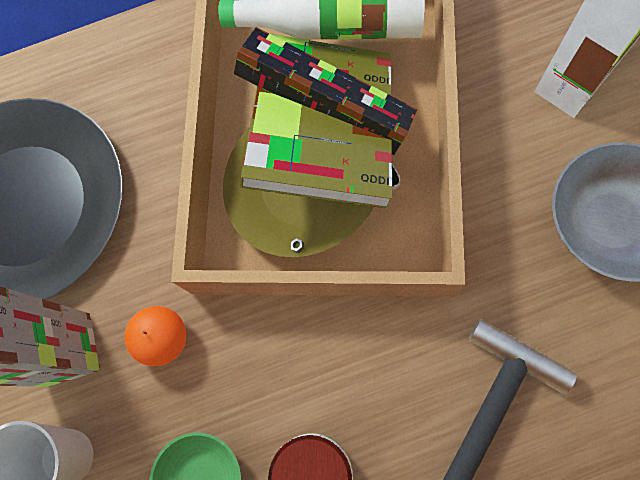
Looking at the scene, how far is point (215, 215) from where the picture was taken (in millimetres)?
699

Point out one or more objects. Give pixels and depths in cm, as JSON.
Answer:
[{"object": "book", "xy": [320, 140], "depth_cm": 60.7}, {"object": "hammer", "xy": [503, 392], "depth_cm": 60.2}]

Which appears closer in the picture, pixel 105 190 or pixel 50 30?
pixel 105 190

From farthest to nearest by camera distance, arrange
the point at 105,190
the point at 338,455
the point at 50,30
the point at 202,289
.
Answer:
the point at 50,30, the point at 105,190, the point at 202,289, the point at 338,455

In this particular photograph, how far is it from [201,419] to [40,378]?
0.171 m

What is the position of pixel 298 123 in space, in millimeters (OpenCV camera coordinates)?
(-23, -122, 616)

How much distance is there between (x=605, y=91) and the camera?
0.706 meters

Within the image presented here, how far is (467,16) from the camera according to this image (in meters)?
0.746

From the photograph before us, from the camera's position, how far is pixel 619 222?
0.659 metres

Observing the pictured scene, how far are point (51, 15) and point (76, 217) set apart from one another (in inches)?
23.48

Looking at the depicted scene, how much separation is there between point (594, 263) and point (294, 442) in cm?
37.2

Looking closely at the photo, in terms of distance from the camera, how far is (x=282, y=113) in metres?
0.620

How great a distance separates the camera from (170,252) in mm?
695

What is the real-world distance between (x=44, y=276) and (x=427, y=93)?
19.97 inches

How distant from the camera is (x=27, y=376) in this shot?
574mm

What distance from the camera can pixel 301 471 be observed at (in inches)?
23.14

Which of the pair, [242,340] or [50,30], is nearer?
[242,340]

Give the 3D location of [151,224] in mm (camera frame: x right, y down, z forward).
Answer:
(-203, -19, 706)
